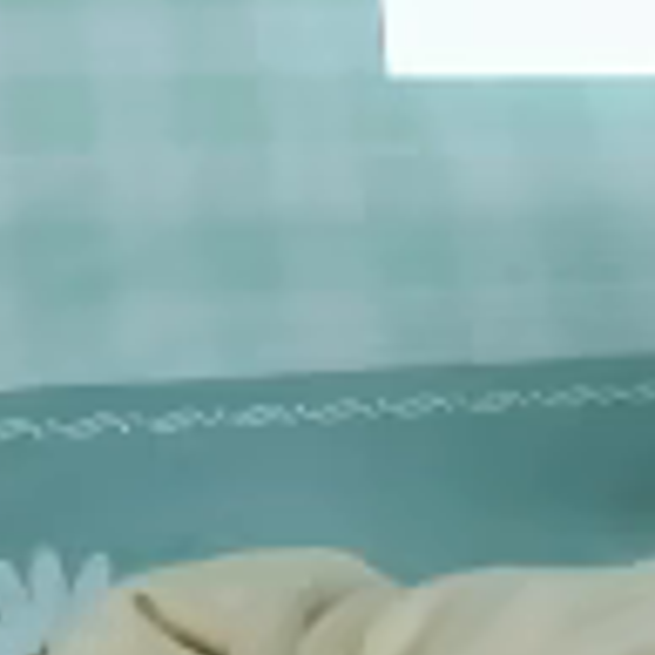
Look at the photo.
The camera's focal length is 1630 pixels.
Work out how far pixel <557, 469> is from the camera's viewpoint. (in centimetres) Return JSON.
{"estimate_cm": 67.8}
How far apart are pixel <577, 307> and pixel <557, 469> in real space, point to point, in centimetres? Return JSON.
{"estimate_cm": 8.0}
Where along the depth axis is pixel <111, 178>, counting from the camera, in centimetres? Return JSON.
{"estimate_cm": 70.6}
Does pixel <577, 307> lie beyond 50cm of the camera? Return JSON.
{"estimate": true}
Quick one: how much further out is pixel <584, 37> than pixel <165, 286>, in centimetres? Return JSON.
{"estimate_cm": 10.6}
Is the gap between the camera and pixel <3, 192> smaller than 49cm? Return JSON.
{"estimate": false}
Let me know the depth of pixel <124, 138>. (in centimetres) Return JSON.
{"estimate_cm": 71.7}
